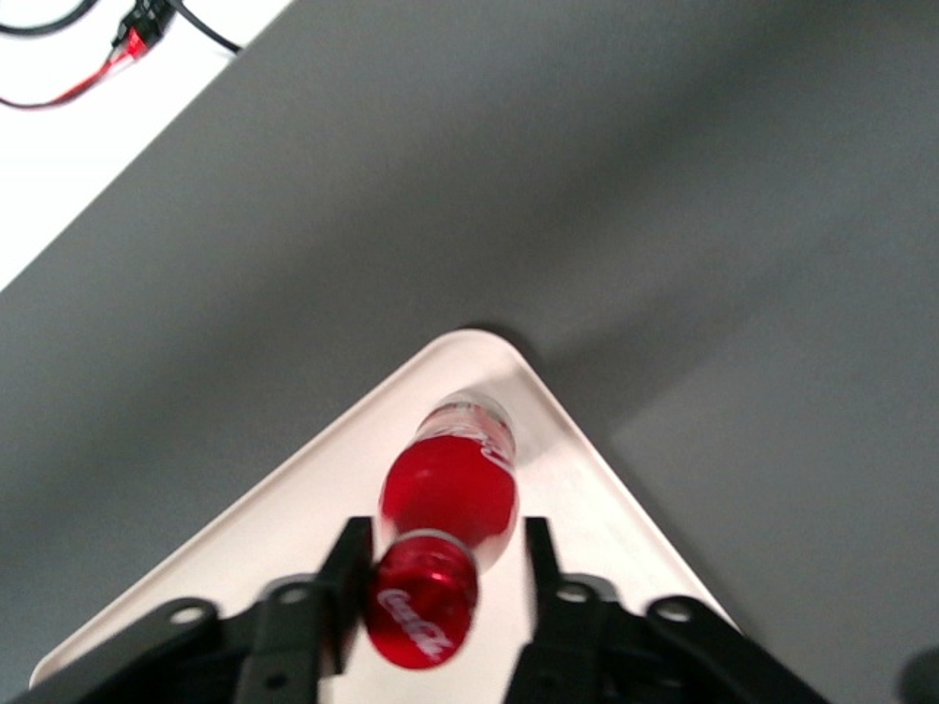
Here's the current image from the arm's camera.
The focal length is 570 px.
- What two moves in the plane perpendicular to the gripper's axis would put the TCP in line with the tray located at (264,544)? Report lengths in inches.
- left 4.4 in / down 3.0 in
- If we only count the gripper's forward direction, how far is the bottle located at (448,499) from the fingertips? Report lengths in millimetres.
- ~11 mm
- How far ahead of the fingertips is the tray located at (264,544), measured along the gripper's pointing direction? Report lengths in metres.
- ~0.155 m
